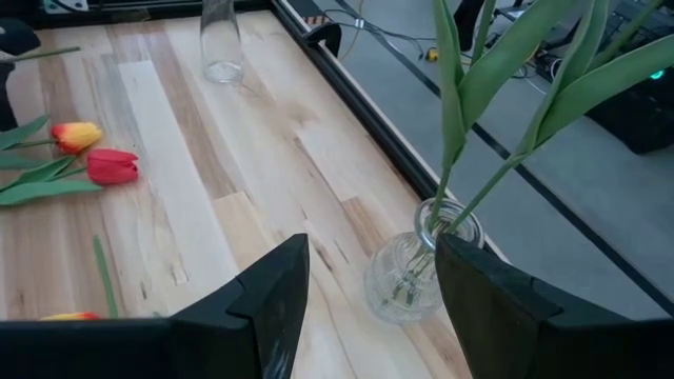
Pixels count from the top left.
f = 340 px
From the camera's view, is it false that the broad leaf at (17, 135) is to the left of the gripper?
no

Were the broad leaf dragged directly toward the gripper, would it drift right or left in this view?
right

